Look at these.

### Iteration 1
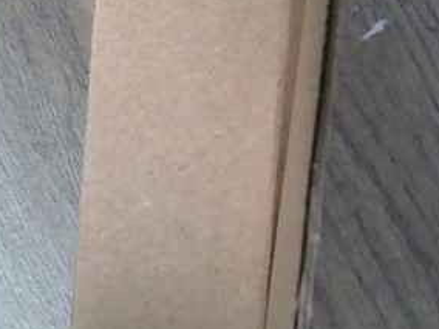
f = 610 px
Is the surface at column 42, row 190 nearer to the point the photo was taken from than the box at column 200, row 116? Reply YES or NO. NO

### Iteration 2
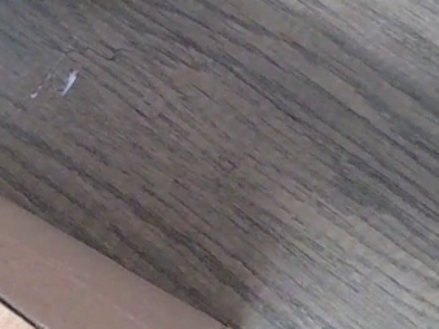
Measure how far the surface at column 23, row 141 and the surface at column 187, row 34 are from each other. approximately 3.3 in

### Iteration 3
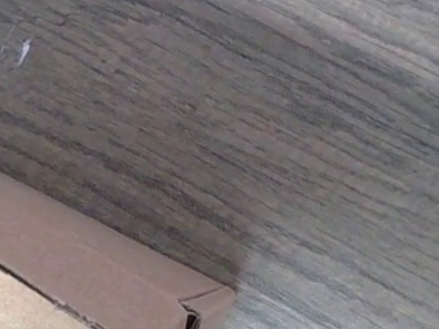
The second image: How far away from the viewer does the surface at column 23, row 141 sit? approximately 10.0 in
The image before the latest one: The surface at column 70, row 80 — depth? approximately 10.1 in
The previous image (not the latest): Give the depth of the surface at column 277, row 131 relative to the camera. approximately 9.4 in
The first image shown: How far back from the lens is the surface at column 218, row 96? approximately 3.3 in
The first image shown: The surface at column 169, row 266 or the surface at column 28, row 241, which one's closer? the surface at column 169, row 266
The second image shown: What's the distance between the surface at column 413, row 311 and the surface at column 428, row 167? approximately 2.0 in
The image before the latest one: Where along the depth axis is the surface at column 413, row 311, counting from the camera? approximately 8.6 in
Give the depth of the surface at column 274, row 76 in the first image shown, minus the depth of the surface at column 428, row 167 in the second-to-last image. -5.6 in
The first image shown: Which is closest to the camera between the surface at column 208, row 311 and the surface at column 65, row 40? the surface at column 208, row 311
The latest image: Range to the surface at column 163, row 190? approximately 9.6 in
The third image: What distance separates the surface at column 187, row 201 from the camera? approximately 9.6 in
